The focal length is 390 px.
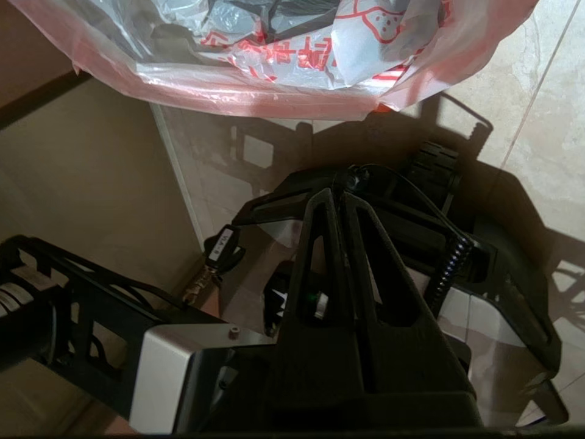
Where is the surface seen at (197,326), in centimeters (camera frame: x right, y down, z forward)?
(-9.4, 10.6, 39.2)

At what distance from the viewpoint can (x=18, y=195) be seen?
2.016 ft

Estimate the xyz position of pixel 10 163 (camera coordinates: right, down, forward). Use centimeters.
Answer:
(-41.3, -8.3, 58.8)

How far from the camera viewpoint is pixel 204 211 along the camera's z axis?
0.978 metres

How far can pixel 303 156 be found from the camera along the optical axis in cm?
69.0

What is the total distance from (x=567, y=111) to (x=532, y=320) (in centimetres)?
24.1

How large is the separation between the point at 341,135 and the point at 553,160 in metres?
0.296

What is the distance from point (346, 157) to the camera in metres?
0.642

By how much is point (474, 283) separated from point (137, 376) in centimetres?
35.6

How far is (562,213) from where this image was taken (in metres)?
0.518

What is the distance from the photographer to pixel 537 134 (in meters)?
0.467

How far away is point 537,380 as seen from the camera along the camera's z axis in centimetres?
43.5

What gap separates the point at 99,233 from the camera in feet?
2.578

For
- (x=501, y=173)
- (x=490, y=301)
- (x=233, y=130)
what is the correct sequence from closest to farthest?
(x=490, y=301), (x=501, y=173), (x=233, y=130)

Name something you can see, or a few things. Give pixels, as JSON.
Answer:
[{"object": "bag", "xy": [260, 91]}]

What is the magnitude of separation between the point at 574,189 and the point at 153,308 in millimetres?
537

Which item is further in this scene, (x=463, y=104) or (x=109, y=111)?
(x=109, y=111)

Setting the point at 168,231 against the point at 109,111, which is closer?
the point at 109,111
